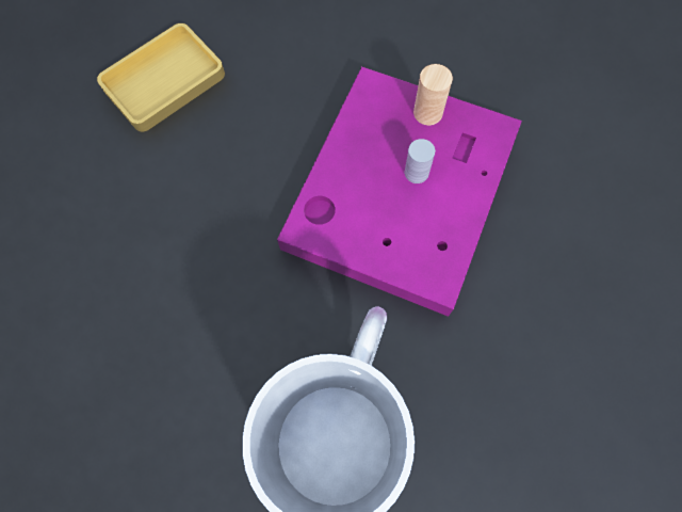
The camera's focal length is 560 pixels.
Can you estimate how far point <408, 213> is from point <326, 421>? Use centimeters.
14.0 centimetres
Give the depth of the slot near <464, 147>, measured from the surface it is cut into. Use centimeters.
0.4 centimetres
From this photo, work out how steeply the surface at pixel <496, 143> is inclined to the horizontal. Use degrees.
0°
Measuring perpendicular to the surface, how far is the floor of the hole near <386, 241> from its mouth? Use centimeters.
1.0 centimetres
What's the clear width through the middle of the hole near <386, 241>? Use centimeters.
0.6 centimetres
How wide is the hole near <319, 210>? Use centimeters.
2.1 centimetres
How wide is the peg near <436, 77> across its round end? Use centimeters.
2.0 centimetres
